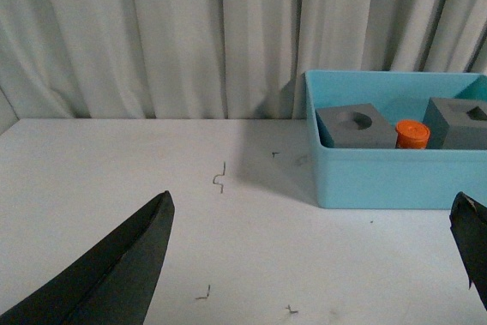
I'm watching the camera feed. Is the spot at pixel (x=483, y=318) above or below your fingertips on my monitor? Below.
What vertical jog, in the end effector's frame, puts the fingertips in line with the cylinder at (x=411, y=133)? 6.5 in down.
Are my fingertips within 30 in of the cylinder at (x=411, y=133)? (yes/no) Yes.
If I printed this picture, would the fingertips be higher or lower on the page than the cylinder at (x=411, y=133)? Lower.
